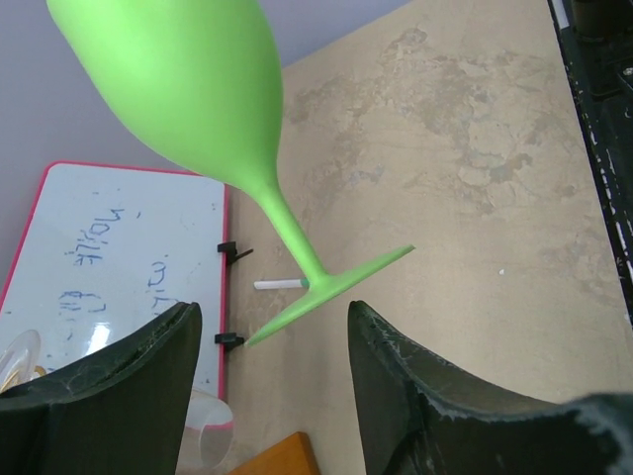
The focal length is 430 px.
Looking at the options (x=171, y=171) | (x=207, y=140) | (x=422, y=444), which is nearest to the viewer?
(x=422, y=444)

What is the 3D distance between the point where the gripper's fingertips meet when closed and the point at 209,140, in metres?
0.07

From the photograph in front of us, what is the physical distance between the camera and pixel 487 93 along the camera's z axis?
567 mm

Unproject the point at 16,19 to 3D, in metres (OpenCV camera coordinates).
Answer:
(-0.513, -0.373, 0.696)

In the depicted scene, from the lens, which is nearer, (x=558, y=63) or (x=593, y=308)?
(x=593, y=308)

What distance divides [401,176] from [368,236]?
0.09 meters

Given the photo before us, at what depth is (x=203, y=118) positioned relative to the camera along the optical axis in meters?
0.16

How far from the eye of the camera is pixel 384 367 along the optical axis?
9.2 cm

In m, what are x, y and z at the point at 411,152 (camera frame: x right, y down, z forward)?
(0.130, -0.116, 0.593)

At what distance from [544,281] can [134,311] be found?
1.666 feet

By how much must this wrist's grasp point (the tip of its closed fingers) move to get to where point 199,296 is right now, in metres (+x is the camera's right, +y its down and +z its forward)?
(-0.159, 0.061, 0.472)

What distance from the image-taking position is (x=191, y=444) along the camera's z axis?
1.059 feet

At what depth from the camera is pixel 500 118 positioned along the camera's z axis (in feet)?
1.77

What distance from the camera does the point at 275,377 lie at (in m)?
0.55

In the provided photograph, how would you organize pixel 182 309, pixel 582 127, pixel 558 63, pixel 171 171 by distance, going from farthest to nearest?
pixel 171 171
pixel 558 63
pixel 582 127
pixel 182 309

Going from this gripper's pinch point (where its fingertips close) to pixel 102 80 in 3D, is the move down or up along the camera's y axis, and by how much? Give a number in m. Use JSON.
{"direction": "up", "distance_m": 0.087}

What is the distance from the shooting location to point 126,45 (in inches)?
5.86

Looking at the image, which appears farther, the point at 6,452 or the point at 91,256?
the point at 91,256

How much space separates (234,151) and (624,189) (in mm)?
418

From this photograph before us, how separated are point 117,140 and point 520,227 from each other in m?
0.73

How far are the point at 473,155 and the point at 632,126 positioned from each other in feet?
0.52

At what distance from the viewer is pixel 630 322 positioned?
0.38 meters

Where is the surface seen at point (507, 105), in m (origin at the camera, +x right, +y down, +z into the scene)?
(0.238, -0.165, 0.542)

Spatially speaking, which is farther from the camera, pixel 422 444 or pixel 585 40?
pixel 585 40

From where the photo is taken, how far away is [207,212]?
2.324 feet

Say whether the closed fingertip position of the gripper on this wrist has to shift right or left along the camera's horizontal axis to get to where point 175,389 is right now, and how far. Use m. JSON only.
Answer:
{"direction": "left", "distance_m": 0.023}

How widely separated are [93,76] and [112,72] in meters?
0.01
